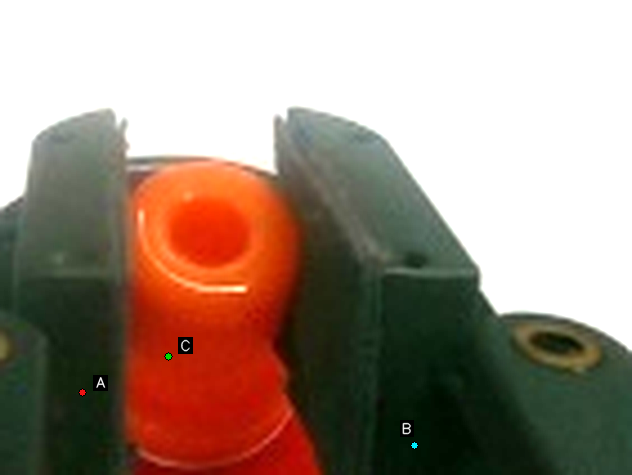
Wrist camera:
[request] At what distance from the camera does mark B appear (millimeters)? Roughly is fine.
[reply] 81 millimetres
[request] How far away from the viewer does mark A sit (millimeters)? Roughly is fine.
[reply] 75 millimetres
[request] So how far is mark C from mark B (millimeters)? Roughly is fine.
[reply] 24 millimetres
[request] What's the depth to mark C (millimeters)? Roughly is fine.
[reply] 92 millimetres
